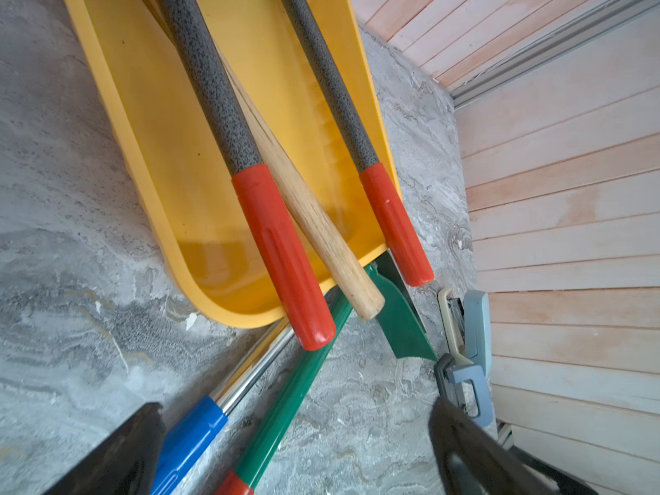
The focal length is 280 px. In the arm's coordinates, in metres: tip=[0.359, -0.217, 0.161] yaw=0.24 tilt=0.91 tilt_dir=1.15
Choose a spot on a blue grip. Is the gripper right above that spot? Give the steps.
Blue grip: at (187, 440)
Spot straight below the gripper: (172, 358)
Offset right in the picture ~ 0.009 m
Offset up in the picture ~ -0.048 m
Picture right, in the arm's axes = (cos(yaw), sin(yaw)) = (cos(0.24), sin(0.24)) = (0.971, 0.238)
Picture up, in the arm's axes = (-sin(yaw), cos(yaw)) = (-0.238, 0.971)
Move = offset right * picture right + offset up * picture up = 0.009 * (0.971, 0.238) + (-0.048) * (-0.238, 0.971) = (0.020, -0.044) m
Goal = tip + move = (0.359, -0.217) + (0.020, -0.044) = (0.379, -0.261) m
Length of the move = sqrt(0.020**2 + (-0.044)**2) = 0.048 m
Lined up (within 0.02 m)? 0.048 >= 0.02, so no
